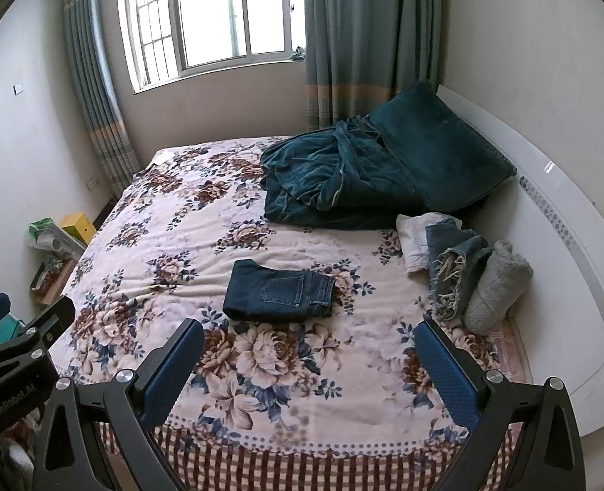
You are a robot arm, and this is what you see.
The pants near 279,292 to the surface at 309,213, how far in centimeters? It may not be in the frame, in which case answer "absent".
~32.8cm
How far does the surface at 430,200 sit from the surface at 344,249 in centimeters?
~36.5cm
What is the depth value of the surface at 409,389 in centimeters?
~51.6cm
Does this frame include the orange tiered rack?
nope
